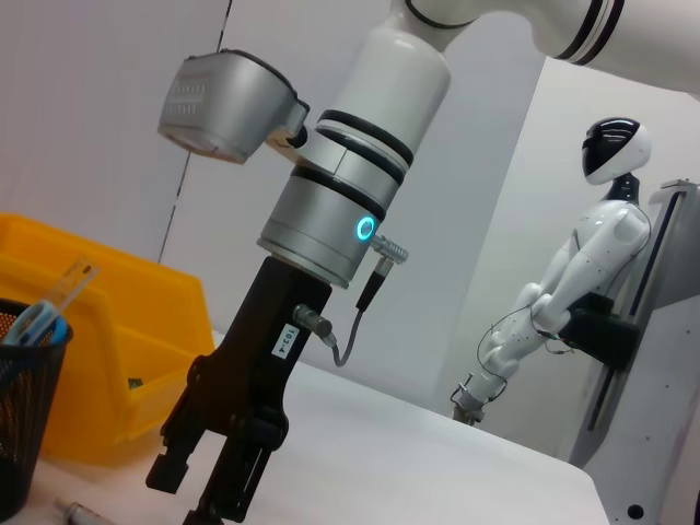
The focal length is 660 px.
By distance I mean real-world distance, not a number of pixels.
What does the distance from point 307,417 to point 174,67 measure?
0.446 meters

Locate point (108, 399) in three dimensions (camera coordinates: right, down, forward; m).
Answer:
(-0.148, 0.085, 0.426)

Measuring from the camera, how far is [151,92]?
0.772m

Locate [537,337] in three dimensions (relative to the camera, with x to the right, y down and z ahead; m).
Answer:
(0.573, 0.211, 1.969)

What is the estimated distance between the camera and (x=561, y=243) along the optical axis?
2.555 metres

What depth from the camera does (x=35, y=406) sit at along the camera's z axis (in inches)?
14.15

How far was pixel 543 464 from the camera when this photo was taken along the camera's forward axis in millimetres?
741

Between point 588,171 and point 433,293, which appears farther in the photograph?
point 588,171

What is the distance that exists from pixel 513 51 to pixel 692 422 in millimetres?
1566

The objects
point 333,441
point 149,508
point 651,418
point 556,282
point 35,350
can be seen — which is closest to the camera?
point 35,350

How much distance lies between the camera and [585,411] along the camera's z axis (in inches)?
85.36

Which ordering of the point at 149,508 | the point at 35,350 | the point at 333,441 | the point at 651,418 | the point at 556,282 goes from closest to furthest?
the point at 35,350 < the point at 149,508 < the point at 333,441 < the point at 651,418 < the point at 556,282

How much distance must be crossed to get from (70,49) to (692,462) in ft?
7.036

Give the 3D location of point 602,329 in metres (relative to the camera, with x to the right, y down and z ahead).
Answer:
(0.762, 0.189, 1.973)

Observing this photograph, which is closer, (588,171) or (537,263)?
(588,171)

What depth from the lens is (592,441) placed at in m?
2.056

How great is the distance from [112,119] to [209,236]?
0.224m

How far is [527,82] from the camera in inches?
31.52

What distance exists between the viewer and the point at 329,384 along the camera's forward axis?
786 mm

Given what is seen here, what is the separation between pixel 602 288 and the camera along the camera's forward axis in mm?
2011

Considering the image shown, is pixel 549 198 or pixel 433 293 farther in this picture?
pixel 549 198

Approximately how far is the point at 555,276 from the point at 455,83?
166.0cm

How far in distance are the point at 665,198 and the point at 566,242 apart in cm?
46.6
